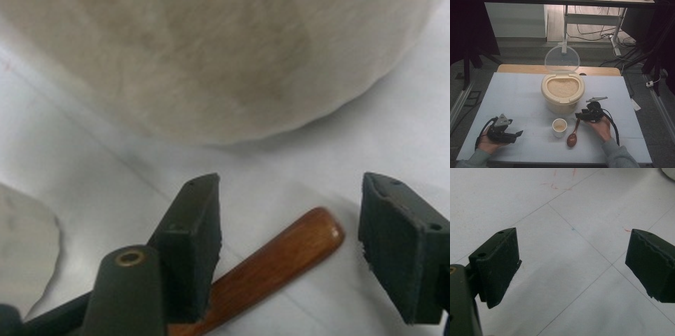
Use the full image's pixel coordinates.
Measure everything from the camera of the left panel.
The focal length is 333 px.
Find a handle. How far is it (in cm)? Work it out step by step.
Location: (274, 266)
Edge pixels: (237, 264), (263, 298)
Span in pixels = √((263 - 237)² + (298 - 264)²) = 43 px
True span ≈ 1.4 cm
Distance from the camera = focal length · true span / span in pixels = 333 · 1.4 / 43 = 10.8 cm
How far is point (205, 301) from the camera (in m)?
0.081
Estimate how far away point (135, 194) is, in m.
0.146
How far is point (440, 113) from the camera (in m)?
0.124
